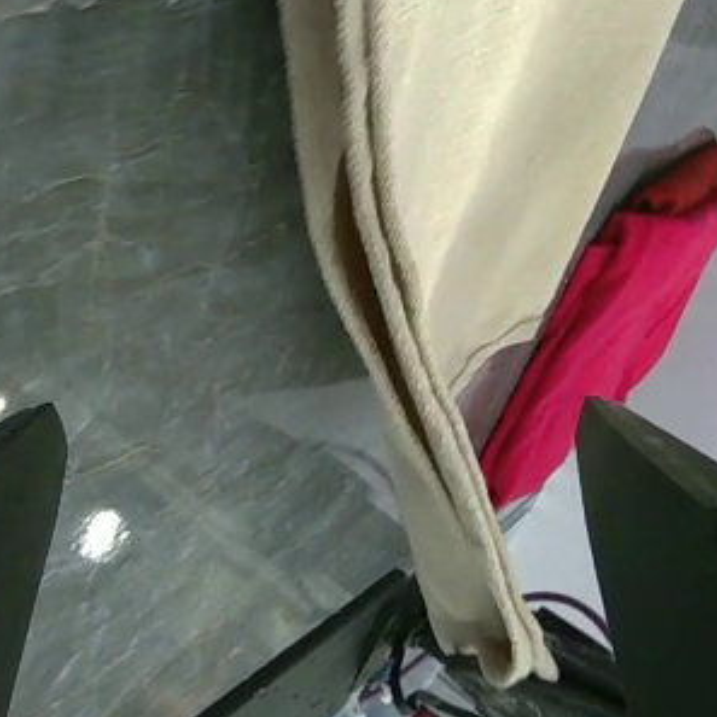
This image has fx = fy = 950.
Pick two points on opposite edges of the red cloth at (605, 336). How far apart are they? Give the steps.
True size ≈ 27.6 cm
Opposite edges: (520, 499), (705, 146)
Size in the image = √((705 - 520)² + (499 - 146)²) = 399 px
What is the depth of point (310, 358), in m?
0.29
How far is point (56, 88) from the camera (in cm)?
14.7
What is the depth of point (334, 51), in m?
0.16
